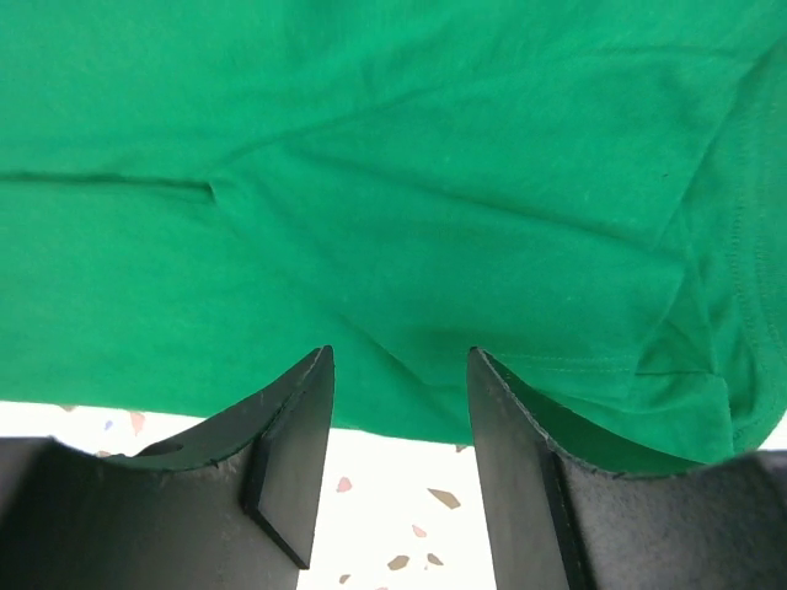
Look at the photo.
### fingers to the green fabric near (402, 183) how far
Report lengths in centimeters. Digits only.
7.4

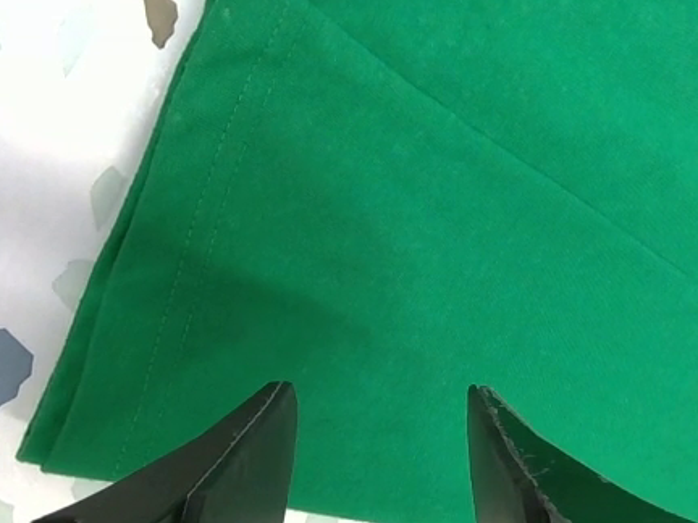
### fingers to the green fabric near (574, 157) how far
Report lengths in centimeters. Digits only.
10.7

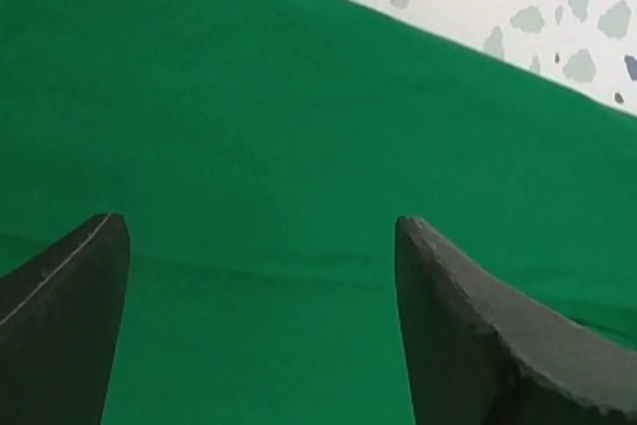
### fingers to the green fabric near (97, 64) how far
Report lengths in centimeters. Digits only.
11.0

